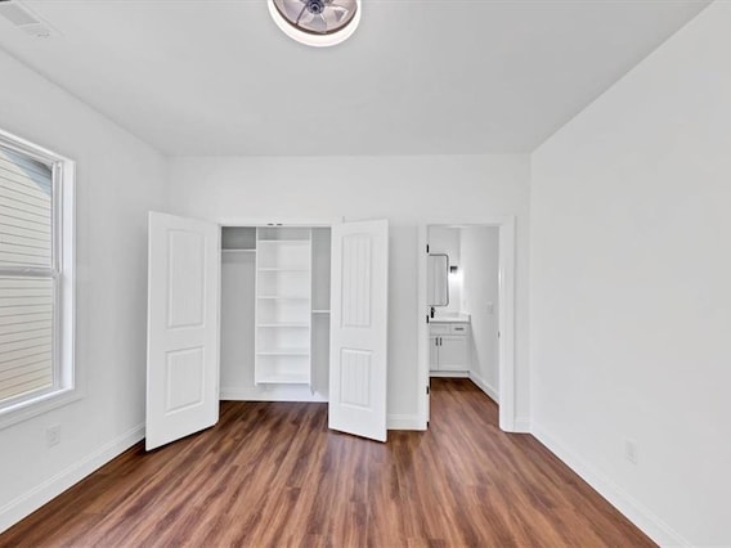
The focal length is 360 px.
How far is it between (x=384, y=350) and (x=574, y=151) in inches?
90.9

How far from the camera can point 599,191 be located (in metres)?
2.64

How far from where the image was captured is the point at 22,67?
211 cm

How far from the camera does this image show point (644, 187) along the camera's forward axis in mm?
2222

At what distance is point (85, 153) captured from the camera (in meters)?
2.59

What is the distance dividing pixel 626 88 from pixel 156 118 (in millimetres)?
3395

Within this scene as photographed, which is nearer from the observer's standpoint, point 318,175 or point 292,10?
point 292,10

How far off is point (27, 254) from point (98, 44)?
1387mm

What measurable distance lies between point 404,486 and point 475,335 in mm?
3130

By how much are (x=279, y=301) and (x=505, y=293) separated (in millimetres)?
2533

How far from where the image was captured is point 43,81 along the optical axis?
224 cm

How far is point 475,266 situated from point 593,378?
9.30ft

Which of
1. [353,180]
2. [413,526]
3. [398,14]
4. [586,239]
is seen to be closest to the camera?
[398,14]

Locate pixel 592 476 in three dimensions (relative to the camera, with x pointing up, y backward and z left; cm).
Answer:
(-145, -264, -162)

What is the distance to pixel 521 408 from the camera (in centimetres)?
363

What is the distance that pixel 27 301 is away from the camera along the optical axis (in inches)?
87.7

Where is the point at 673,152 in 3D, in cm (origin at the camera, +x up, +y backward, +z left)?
(66, -201, -165)

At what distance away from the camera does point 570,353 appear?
2989 mm

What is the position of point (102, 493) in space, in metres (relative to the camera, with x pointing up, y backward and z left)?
(-1.50, -2.37, 1.81)

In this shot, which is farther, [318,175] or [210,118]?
[318,175]

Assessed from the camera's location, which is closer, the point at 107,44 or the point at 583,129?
the point at 107,44

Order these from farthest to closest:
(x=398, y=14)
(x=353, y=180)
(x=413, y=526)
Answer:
(x=353, y=180)
(x=413, y=526)
(x=398, y=14)

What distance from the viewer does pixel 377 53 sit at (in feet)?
6.73
